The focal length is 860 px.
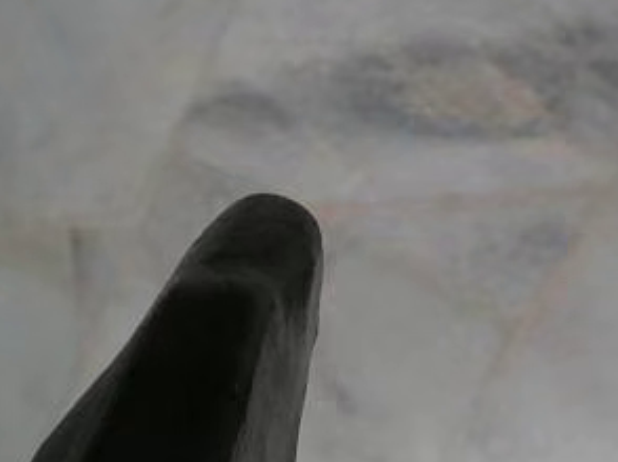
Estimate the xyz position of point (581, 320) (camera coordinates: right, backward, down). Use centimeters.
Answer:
(20.5, -62.8, 6.9)

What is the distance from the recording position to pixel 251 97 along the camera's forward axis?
688 millimetres

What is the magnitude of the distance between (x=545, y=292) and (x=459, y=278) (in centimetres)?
6.7

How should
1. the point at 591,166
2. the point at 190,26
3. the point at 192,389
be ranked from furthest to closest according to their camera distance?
the point at 190,26, the point at 591,166, the point at 192,389

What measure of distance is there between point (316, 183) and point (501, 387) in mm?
216

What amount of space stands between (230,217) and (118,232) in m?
0.683

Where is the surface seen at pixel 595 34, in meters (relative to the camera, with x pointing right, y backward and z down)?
(0.206, -0.589, -0.142)

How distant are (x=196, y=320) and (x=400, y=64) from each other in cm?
59.1

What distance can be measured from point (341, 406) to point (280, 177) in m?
0.193

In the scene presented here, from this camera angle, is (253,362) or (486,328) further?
(486,328)

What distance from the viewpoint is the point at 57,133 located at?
77.8cm

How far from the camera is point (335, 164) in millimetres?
673

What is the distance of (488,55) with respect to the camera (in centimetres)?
61.8

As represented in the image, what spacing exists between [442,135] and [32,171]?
0.378 m

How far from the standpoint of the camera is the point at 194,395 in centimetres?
6.5

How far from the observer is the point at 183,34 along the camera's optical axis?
702 mm

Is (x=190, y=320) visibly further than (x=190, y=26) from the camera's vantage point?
No

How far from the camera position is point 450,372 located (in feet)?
2.201

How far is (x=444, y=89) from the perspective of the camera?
2.079 feet

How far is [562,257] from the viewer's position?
0.625 m

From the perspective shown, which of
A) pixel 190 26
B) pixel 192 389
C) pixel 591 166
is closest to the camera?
pixel 192 389

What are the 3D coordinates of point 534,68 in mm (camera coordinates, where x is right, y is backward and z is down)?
(165, -608, -119)

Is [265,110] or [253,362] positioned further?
[265,110]
